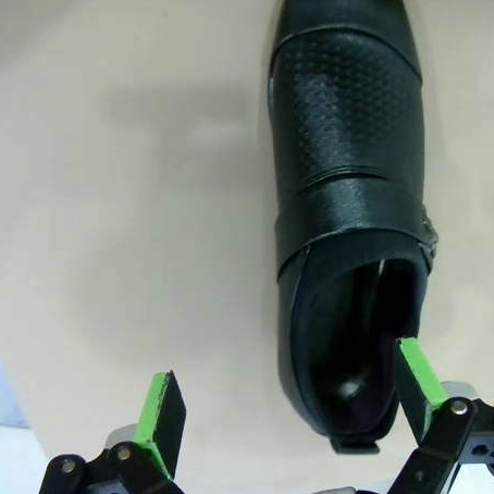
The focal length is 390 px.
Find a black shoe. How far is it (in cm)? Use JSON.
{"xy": [356, 233], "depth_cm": 14.9}
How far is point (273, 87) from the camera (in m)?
0.183
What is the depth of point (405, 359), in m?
0.117
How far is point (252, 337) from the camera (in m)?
0.269
